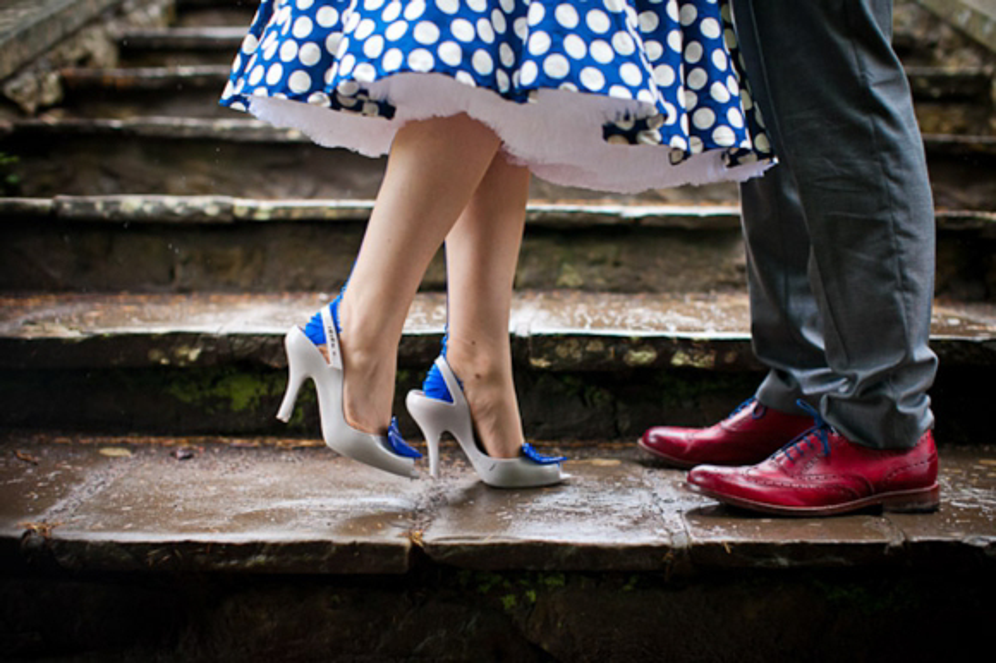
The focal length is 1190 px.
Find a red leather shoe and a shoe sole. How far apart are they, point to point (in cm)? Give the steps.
Red leather shoe: at (828, 478), depth: about 139.5 cm
Shoe sole: at (874, 500), depth: about 139.6 cm
Offset across the image: about 6.1 cm
Depth offset = 139.6 - 139.5 = 0.1 cm
Distance = sqrt(offset across the image^2 + depth offset^2) = sqrt(6.1^2 + 0.1^2) = 6.1 cm
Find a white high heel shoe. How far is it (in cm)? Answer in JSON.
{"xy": [334, 407], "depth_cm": 135.7}
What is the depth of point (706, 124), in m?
1.33
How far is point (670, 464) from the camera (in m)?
1.60
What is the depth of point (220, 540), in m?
1.29
